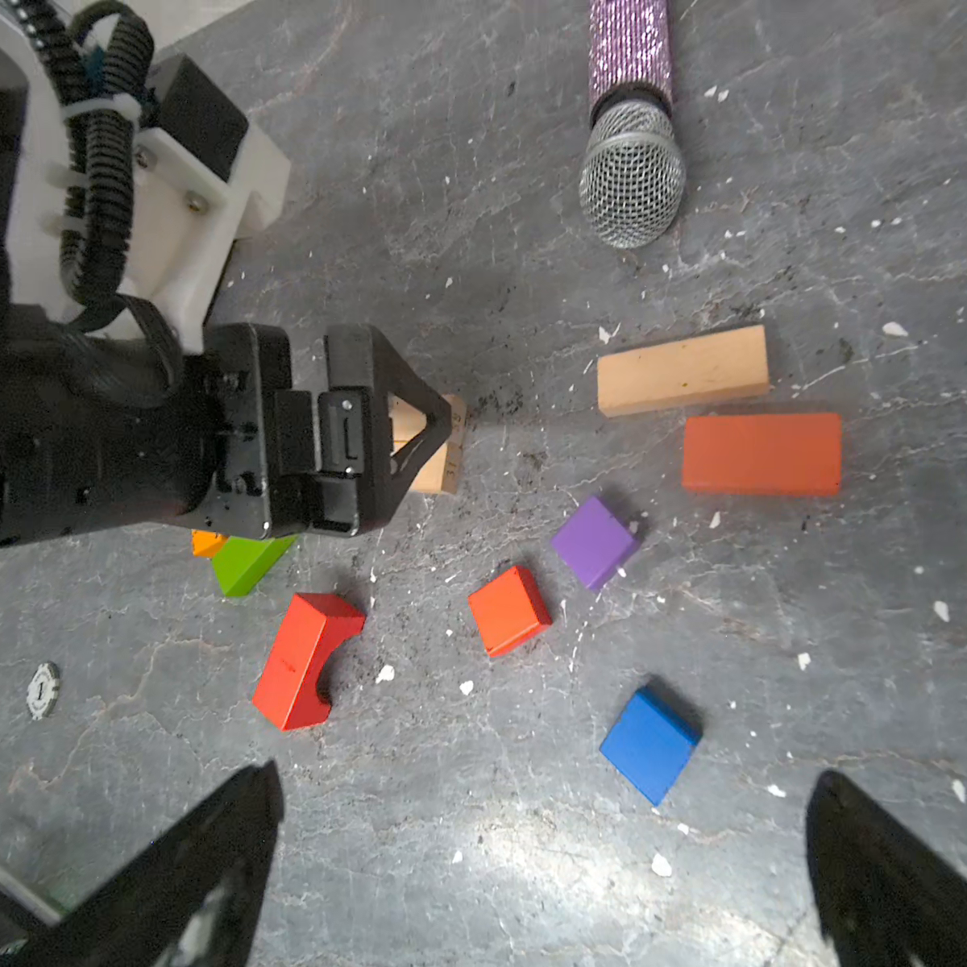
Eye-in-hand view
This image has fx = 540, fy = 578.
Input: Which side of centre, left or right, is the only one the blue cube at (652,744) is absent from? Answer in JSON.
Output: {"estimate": "left"}
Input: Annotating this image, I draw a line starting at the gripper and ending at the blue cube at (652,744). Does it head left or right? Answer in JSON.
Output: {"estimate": "right"}
